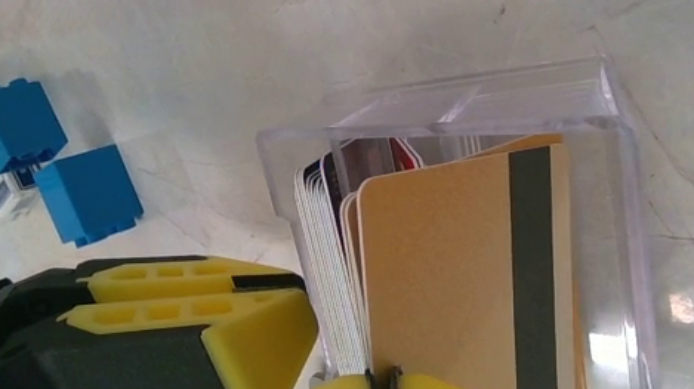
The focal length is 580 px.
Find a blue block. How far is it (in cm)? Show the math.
Position in the image: (89, 194)
Endpoints: (72, 155), (106, 236)
Size in pixels = √((106 - 72)² + (236 - 155)²) = 88 px
Physical size ≈ 4.2 cm
Distance from the camera = focal length · physical size / size in pixels = 580 · 4.2 / 88 = 27.7 cm
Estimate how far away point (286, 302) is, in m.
0.159
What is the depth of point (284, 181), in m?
0.221
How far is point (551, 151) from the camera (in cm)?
12.0
